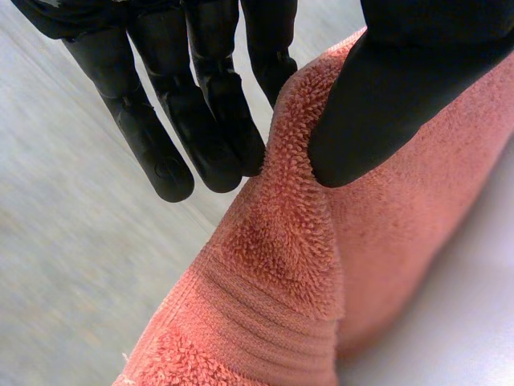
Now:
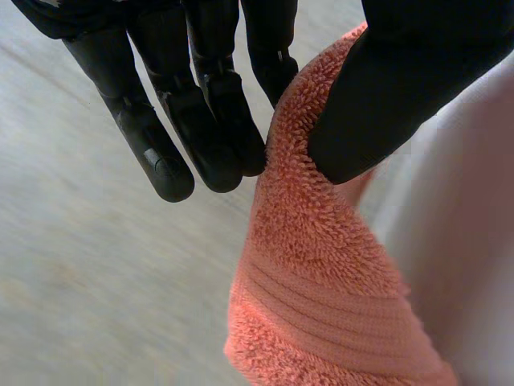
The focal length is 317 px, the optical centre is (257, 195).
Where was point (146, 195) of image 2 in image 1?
[89, 161]
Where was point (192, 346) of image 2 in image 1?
[108, 287]
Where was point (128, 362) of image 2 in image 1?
[52, 292]
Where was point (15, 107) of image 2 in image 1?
out of view
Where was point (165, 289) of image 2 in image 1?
[93, 241]
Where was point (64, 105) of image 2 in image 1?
[21, 63]
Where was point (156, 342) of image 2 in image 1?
[78, 280]
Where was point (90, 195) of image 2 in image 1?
[37, 152]
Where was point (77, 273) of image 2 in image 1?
[16, 217]
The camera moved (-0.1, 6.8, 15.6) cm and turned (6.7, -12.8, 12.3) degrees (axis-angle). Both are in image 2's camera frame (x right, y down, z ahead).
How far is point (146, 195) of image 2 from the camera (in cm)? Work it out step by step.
Match in image 1: (89, 161)
Lens distortion: small
Corrected for the turn = (89, 161) rotated by (-6.7, 12.8, -12.3) degrees = (172, 226)
Parallax in y = 226 - 195 = 31 px
Pixels from centre = 226 - 195 = 31 px
Depth = (focal length * move down - pixels from centre * move ahead) / parallax = (317 * 6.8 - 31 * 15.6) / 31 = (2155.6 - 483.6) / 31 = 1672 / 31 = 53.9 cm
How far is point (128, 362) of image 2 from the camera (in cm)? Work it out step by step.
Match in image 1: (52, 292)
Lens distortion: small
Corrected for the turn = (52, 292) rotated by (-6.7, 12.8, -12.3) degrees = (160, 354)
Parallax in x = 160 - 128 = 32 px
Pixels from centre = 160 - 257 = -97 px
Depth = (focal length * move right - pixels from centre * move ahead) / parallax = (317 * (-0.1) - (-97) * 15.6) / 32 = (-31.7 - (-1513.2)) / 32 = 1481.5 / 32 = 46.3 cm
